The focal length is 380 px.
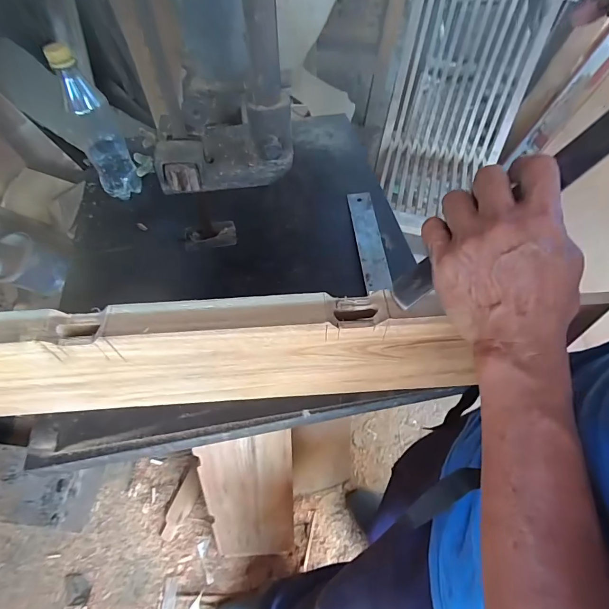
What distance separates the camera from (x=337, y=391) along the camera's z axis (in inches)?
16.66

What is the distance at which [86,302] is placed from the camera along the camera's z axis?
0.495 meters

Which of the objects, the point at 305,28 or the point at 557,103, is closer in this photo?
the point at 305,28

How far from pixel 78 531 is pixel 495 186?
1356 millimetres

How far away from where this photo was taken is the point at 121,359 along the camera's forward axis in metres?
0.332

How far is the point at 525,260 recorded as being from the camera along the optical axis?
23.1cm

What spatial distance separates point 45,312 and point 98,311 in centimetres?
3.9

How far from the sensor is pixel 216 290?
0.515m

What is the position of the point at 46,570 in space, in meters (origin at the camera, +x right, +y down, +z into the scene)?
(-0.719, 0.742, 1.054)

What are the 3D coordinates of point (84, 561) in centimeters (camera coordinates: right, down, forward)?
(-61.8, 72.3, 106.4)

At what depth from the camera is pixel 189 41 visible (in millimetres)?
820

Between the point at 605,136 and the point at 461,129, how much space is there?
4.059 feet

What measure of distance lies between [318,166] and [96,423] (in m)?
0.533

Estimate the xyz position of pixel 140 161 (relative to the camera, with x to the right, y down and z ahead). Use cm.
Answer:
(-19.0, -16.6, 43.8)

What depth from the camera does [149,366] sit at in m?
0.346

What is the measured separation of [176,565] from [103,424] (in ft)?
2.930

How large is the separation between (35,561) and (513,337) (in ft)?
4.605

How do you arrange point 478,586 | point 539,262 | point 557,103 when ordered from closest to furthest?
point 539,262 < point 478,586 < point 557,103

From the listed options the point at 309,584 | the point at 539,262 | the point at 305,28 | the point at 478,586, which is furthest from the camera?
the point at 305,28

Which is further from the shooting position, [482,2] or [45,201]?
[45,201]

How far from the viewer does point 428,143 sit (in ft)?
4.436

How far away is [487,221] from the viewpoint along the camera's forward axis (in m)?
0.241

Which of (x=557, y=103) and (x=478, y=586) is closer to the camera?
(x=478, y=586)
